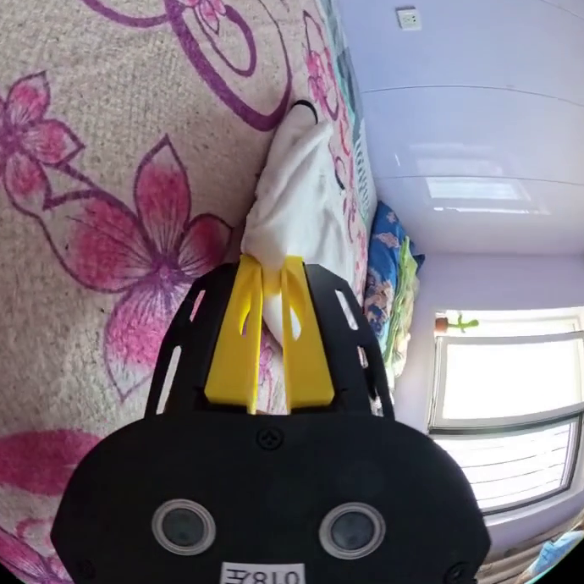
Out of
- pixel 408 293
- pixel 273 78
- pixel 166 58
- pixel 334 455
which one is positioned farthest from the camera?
pixel 408 293

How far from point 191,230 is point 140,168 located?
0.05 metres

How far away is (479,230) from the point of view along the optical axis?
1.50 meters

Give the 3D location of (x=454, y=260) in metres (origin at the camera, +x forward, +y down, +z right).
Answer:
(1.754, -0.220, 1.381)

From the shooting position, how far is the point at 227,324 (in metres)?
0.09

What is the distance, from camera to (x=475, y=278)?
163.3cm

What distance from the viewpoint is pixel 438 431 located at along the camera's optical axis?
1337 millimetres

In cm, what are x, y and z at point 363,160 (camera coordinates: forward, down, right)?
(103.6, -64.0, 36.9)

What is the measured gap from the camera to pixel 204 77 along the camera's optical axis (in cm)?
11.5

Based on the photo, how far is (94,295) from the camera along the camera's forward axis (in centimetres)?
8.1

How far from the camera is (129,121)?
0.08m

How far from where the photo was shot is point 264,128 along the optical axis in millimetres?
200

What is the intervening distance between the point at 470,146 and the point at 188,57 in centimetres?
160.5

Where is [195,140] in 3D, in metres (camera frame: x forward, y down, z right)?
(0.125, -0.097, -0.062)

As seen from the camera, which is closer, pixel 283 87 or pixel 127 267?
pixel 127 267

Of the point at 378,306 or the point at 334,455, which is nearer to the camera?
the point at 334,455

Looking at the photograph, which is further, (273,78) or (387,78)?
(387,78)

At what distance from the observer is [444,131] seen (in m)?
0.99

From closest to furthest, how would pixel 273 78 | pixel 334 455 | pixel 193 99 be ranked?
pixel 334 455 → pixel 193 99 → pixel 273 78

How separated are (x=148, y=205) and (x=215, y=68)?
0.414 ft

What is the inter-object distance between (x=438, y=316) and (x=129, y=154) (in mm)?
1997

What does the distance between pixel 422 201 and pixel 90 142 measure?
179.4 centimetres

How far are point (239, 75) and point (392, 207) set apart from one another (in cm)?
165.9
